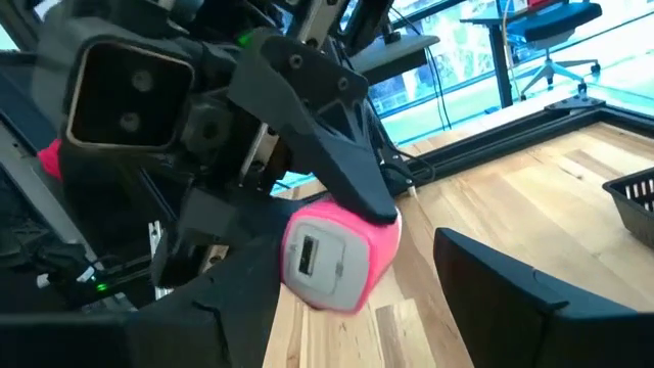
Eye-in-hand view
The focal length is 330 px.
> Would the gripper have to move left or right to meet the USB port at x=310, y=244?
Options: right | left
left
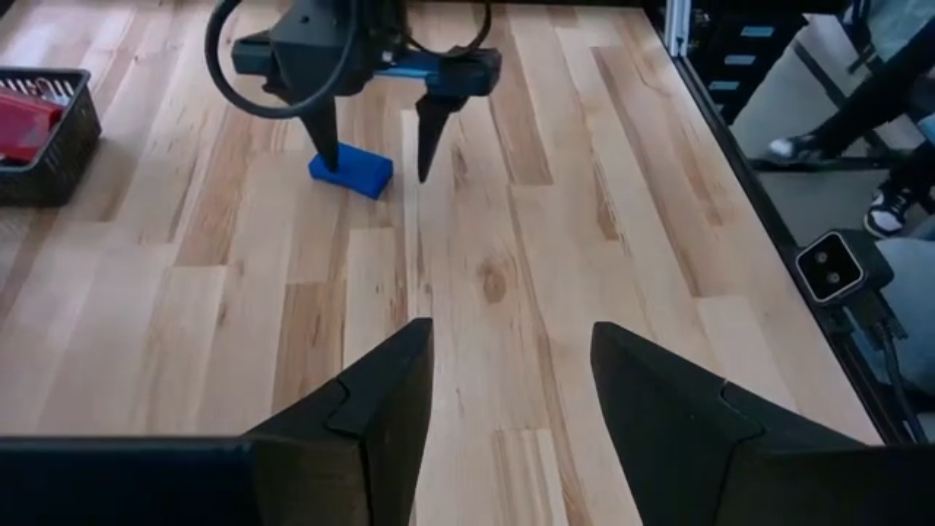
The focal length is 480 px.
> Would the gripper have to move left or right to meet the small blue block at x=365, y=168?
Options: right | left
left
